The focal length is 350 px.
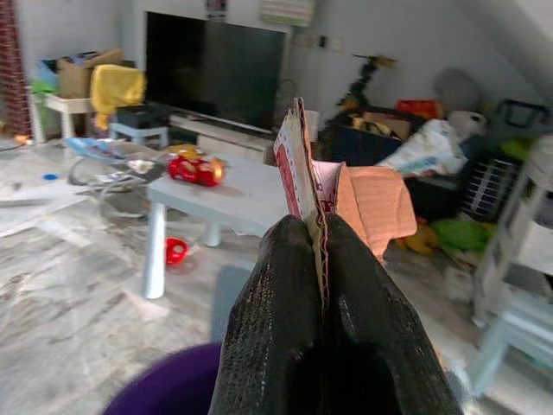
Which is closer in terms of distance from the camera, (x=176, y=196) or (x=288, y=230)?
(x=288, y=230)

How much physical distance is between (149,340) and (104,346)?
0.133m

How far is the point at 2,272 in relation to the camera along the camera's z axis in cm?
125.8

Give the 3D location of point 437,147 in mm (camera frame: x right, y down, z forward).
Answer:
(649, -226, 1402)

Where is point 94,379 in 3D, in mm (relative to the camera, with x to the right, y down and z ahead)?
(-513, 494, 978)

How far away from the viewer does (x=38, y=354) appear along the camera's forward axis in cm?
101.2

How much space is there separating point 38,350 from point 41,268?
0.388m

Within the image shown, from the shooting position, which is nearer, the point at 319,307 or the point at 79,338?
the point at 319,307

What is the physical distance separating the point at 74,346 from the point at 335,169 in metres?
1.204

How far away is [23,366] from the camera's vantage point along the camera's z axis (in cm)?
97.8

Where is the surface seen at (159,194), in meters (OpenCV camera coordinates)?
(-0.367, -0.026, 1.091)

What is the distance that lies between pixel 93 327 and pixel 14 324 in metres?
0.230

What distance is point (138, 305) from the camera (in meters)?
1.231

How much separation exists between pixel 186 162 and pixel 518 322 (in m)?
1.131

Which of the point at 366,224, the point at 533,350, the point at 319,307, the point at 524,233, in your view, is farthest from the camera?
the point at 524,233

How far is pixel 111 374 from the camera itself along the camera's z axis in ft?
3.266

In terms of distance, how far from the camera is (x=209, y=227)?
1591 millimetres

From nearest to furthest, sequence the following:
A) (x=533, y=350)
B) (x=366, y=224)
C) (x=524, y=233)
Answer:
(x=366, y=224)
(x=533, y=350)
(x=524, y=233)

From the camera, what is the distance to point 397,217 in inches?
6.75

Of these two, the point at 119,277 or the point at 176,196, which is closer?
the point at 176,196

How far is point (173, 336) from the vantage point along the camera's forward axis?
113.9 cm

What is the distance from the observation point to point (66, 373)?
0.976 m
